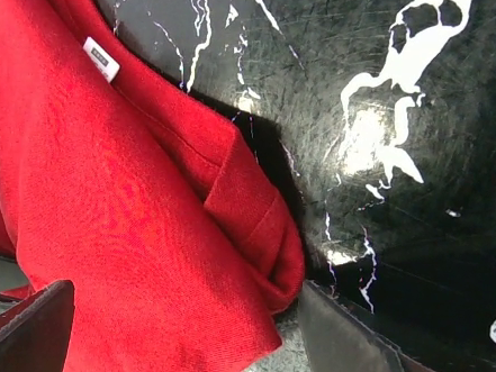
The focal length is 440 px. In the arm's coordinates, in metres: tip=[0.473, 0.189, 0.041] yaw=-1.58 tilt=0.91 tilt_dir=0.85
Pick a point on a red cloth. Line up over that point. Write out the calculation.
Red cloth: at (119, 188)
Where the gripper would land: (194, 285)
Error right in the image ≈ -0.038 m
Error up in the image ≈ 0.029 m
Image right, in the arm's axes = (cos(yaw), sin(yaw)) = (cos(-1.58), sin(-1.58)) = (-0.009, -1.000)
Image up, in the arm's axes = (-sin(yaw), cos(yaw)) = (1.000, -0.009)
Move = error right × image right + error up × image up = -0.038 × (-0.009, -1.000) + 0.029 × (1.000, -0.009) = (0.029, 0.038) m
Goal = tip + move = (0.473, 0.189) + (0.029, 0.038) = (0.502, 0.227) m
Distance to move = √(0.029² + 0.038²) = 0.048 m
Lined up already (within 0.02 m)? 0.048 ≥ 0.02, so no
